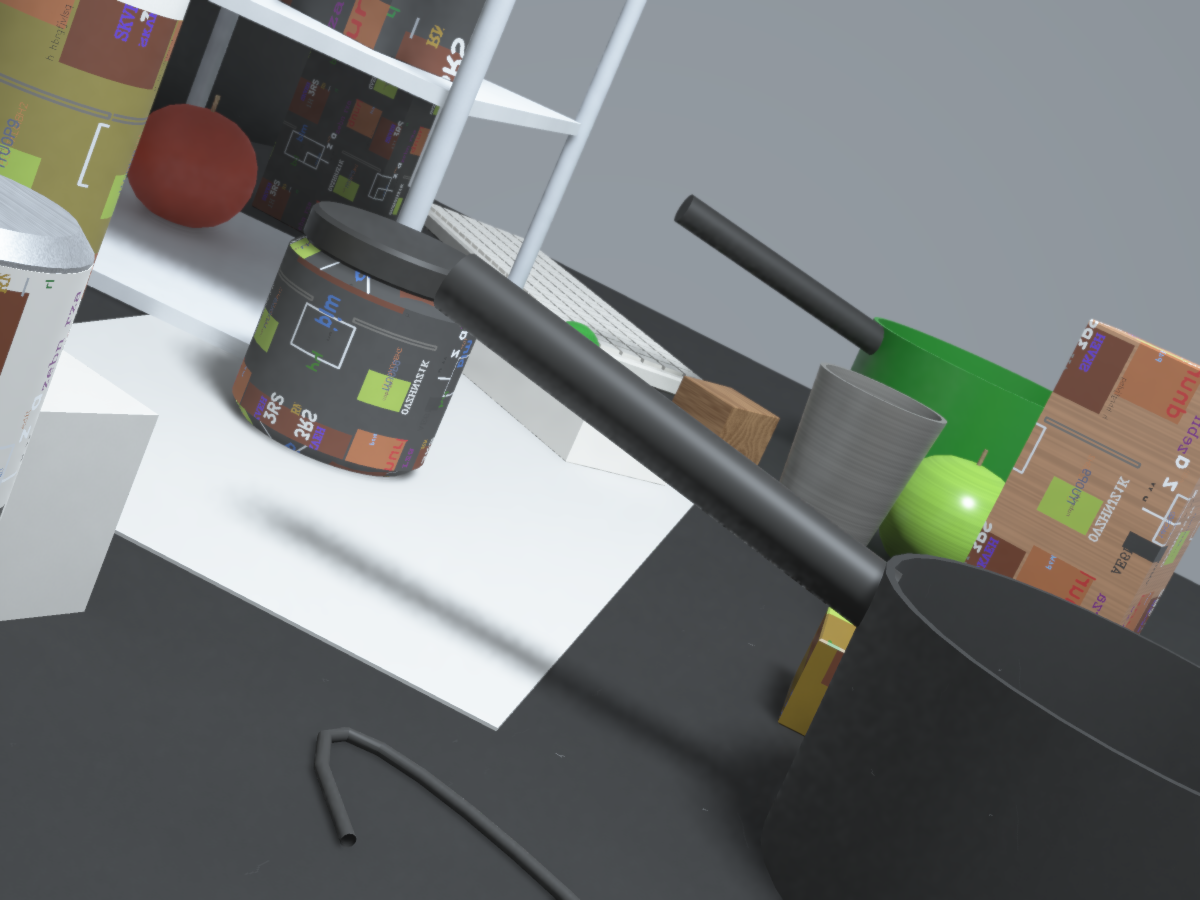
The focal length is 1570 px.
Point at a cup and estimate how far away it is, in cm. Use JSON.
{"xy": [857, 448], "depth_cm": 82.4}
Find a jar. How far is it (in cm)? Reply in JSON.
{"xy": [355, 344], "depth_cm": 64.2}
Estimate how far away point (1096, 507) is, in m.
0.652
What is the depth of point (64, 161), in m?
0.540
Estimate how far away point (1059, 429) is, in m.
0.660
